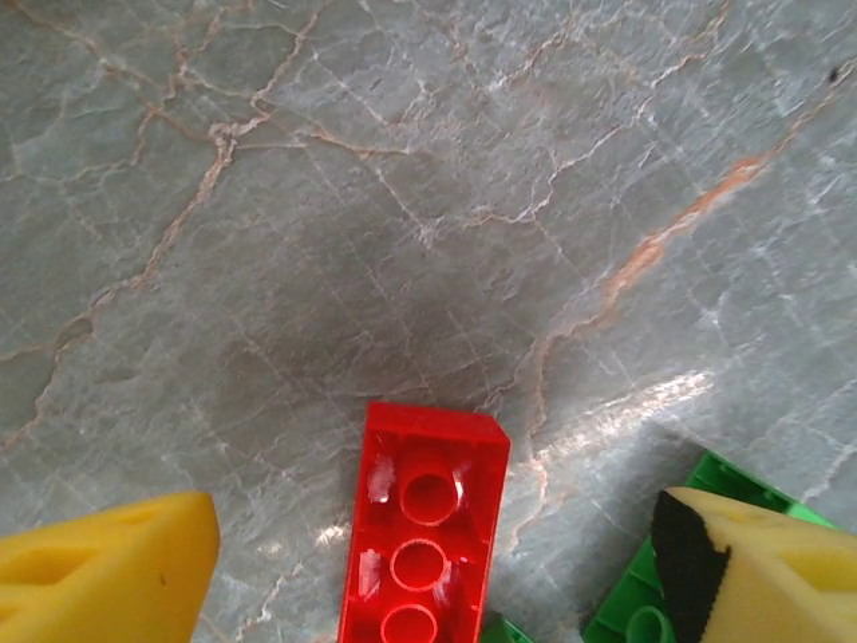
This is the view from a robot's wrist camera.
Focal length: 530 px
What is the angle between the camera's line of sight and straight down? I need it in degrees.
8
